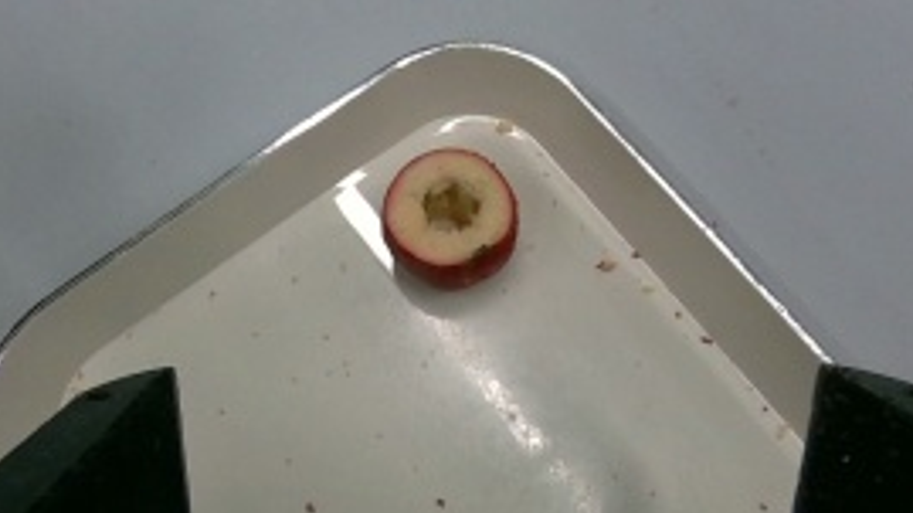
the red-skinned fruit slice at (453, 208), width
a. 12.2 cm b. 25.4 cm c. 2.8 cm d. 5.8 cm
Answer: c.
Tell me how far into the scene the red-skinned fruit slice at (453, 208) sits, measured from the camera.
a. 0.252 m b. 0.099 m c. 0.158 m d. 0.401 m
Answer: c.
